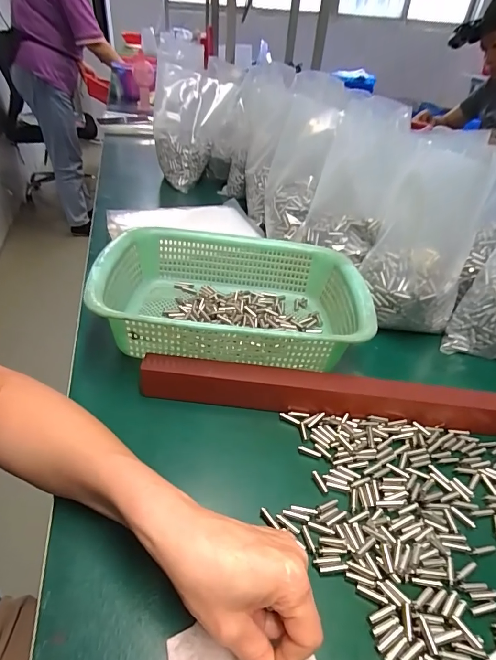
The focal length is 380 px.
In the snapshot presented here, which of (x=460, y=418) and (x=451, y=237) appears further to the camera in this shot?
(x=451, y=237)

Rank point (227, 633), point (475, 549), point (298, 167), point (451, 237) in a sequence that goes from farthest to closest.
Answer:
point (298, 167) → point (451, 237) → point (475, 549) → point (227, 633)

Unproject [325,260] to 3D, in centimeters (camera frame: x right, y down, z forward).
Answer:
(10.6, -9.0, 53.8)

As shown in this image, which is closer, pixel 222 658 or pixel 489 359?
pixel 222 658

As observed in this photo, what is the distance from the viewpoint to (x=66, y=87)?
188.2 centimetres

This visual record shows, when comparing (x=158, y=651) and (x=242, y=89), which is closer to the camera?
(x=158, y=651)

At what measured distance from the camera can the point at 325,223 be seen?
57.3 cm

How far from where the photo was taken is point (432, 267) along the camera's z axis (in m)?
0.50

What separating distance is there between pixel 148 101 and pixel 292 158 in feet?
3.79

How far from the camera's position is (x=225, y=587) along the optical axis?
7.42 inches

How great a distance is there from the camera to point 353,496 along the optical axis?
30.7 cm

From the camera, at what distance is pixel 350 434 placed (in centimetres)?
36.0

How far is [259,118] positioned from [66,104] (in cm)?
146.7

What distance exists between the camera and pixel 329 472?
324mm

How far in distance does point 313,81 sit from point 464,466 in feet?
2.73

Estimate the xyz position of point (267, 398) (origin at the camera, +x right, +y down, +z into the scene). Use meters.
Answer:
(0.019, 0.070, 0.373)

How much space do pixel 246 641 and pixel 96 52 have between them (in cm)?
221.5

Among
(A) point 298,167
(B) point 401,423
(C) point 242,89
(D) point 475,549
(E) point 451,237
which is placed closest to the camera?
(D) point 475,549

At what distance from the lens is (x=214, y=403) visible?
38.2 centimetres

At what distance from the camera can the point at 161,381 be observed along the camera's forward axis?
14.45 inches

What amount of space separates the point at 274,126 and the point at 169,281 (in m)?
0.42

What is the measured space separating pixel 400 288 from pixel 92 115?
2471 millimetres

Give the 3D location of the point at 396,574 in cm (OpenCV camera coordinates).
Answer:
(10.6, 17.6, 25.6)
